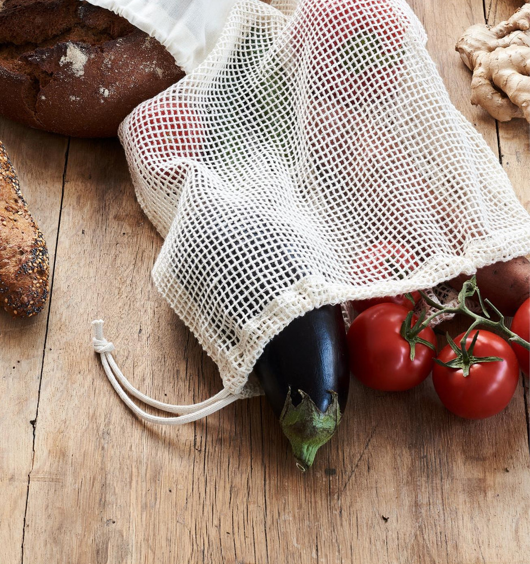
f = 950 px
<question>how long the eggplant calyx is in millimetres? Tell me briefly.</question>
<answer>The true length of the eggplant calyx, not its pixel size, is 64 mm.</answer>
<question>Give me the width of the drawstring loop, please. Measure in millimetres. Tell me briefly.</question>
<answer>The drawstring loop measures 18 mm across.</answer>
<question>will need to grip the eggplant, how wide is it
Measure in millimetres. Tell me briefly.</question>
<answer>The true width of the eggplant is 71 mm.</answer>
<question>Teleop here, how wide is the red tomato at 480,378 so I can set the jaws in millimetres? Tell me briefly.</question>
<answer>The red tomato at 480,378 has a width of 67 mm.</answer>
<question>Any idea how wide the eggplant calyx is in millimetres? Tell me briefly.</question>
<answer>The true width of the eggplant calyx is 43 mm.</answer>
